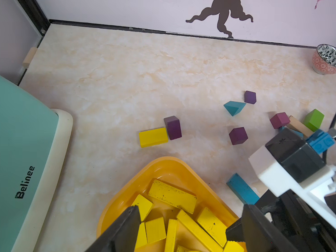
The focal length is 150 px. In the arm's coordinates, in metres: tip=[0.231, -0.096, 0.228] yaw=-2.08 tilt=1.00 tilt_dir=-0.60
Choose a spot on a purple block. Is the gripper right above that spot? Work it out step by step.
Purple block: pixel (173, 127)
Where the gripper would land: (174, 219)
Error right in the picture: about -0.010 m
Error up in the picture: about 0.171 m
Picture right, in the arm's axes = (cos(yaw), sin(yaw)) = (cos(-2.08), sin(-2.08)) = (-0.487, -0.873)
Picture up, in the arm's axes = (-sin(yaw), cos(yaw)) = (0.873, -0.487)
Move = error right * picture right + error up * picture up = -0.010 * (-0.487, -0.873) + 0.171 * (0.873, -0.487) = (0.154, -0.075) m
Target = tip + move = (0.231, -0.096) + (0.154, -0.075) = (0.385, -0.171) m
Length of the move = sqrt(0.154^2 + (-0.075)^2) = 0.171 m
Lined up (within 0.02 m)? 0.171 >= 0.02, so no
